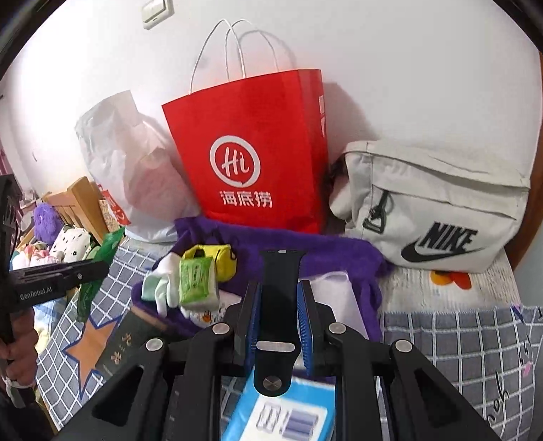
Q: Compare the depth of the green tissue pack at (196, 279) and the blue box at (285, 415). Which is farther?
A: The green tissue pack.
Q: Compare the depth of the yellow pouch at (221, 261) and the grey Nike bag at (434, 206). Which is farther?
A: The yellow pouch.
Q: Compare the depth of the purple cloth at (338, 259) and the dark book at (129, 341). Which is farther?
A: The purple cloth.
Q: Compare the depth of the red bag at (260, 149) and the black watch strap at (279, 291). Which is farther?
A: The red bag.
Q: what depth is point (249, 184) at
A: 33.0 cm.
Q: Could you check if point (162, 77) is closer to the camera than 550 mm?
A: Yes.
